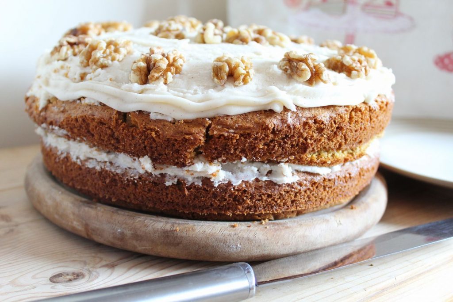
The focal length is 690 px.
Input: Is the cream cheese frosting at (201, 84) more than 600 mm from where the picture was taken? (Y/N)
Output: N
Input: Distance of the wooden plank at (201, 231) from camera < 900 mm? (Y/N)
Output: Y
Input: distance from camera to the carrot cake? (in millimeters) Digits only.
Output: 378
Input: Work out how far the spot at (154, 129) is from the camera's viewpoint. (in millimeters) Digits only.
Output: 380
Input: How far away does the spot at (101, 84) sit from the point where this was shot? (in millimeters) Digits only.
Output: 399
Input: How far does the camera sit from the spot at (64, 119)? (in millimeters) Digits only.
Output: 413
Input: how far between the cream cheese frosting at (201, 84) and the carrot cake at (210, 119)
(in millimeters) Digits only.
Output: 23
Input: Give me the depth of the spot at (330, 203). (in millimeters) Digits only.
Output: 427
